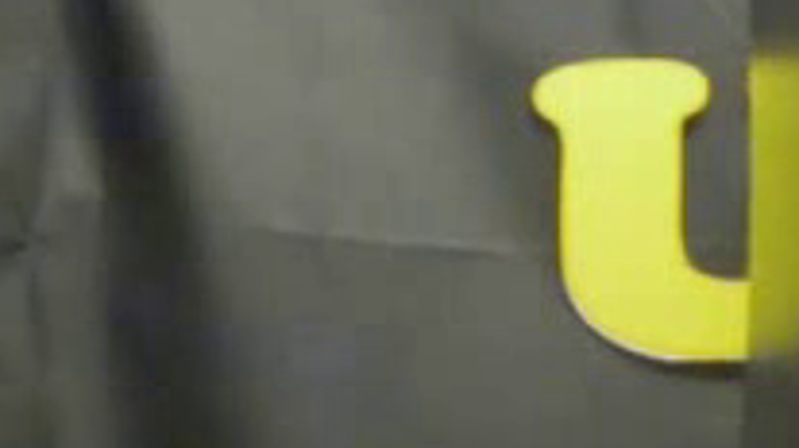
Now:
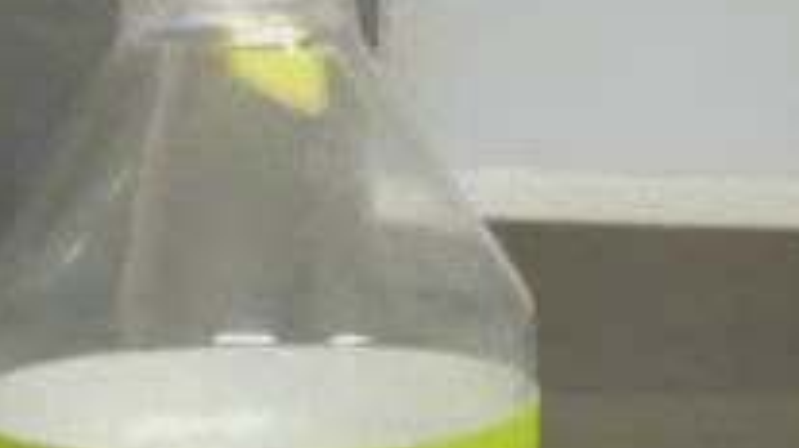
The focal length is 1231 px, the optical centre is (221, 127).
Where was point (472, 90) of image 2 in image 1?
out of view
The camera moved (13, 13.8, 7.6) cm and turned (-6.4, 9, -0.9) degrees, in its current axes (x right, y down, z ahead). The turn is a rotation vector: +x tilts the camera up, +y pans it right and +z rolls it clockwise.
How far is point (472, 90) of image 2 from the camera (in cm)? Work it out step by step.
In image 1: out of view, so can't triangulate
Estimated depth ≈ 65.2 cm
